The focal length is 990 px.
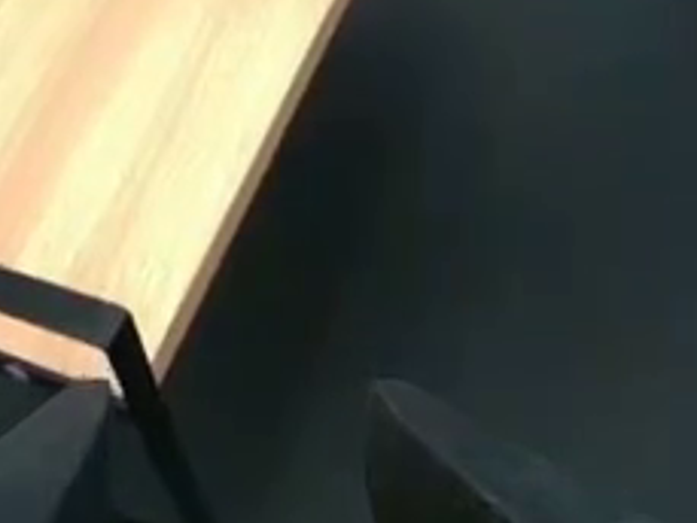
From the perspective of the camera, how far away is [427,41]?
49.5 cm

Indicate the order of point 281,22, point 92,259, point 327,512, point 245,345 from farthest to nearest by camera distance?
point 245,345 > point 327,512 > point 281,22 > point 92,259

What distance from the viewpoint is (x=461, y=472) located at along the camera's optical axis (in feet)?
0.277

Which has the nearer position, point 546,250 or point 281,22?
point 281,22

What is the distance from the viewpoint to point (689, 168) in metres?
0.449

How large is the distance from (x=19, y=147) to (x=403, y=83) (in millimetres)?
243

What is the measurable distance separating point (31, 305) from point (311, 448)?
19.2 centimetres

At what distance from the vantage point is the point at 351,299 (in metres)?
0.418

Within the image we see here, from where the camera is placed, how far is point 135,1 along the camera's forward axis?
12.03 inches

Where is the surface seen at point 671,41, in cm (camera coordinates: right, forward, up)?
(14.2, 48.6, 10.0)

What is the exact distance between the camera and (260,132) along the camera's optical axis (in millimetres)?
275

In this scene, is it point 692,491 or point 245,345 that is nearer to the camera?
point 692,491

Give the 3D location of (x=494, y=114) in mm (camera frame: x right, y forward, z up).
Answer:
(63, 468, 67)

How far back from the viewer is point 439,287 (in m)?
0.421

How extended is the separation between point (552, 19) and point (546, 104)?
0.053 m

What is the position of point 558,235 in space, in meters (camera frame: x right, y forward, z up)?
(0.083, 0.433, 0.011)

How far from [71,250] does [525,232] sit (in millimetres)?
230

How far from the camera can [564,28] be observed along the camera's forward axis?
0.493 m

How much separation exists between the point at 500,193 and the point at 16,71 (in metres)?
0.227

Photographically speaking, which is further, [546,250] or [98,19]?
[546,250]

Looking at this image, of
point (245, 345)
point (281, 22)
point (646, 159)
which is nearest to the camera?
point (281, 22)

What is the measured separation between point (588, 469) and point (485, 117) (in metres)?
0.168

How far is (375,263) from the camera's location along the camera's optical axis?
42.8 centimetres
